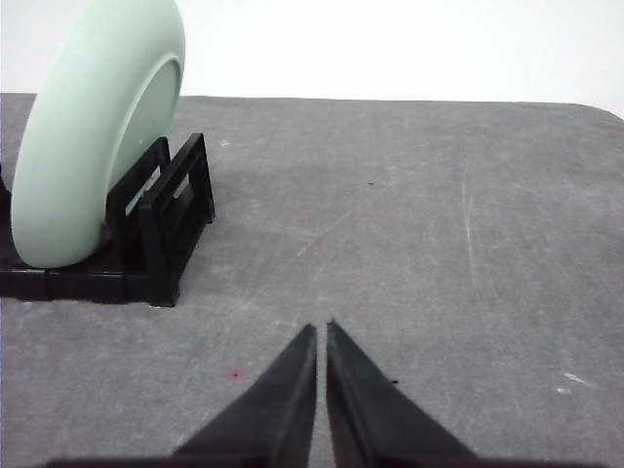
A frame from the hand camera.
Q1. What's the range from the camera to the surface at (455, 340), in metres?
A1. Around 0.274 m

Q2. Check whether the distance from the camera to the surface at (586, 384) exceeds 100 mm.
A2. Yes

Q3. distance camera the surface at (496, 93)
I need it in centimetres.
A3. Around 67.1 cm

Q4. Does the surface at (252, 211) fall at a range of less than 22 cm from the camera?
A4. No

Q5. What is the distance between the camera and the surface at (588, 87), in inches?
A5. Around 26.0 in

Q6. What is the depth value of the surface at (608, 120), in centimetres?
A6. Around 62.4 cm

